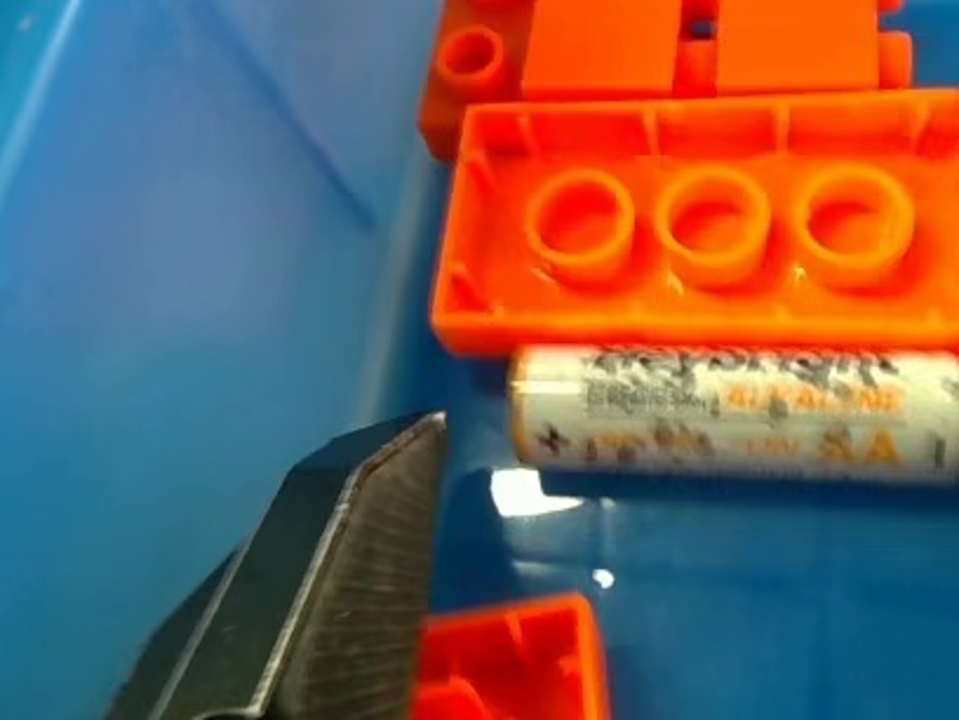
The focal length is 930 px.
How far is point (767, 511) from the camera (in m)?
0.114
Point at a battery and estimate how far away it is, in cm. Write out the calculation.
Pixel: (736, 410)
Edges: (739, 476), (741, 353)
Apparent size = √((741 - 739)² + (476 - 353)²) = 123 px
Actual size ≈ 1.4 cm
Depth = focal length × actual size / apparent size = 930 × 1.4 / 123 = 10.6 cm
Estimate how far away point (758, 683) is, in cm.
10.7
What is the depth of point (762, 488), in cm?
11.5
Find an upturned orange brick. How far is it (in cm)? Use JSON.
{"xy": [718, 252], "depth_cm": 11.1}
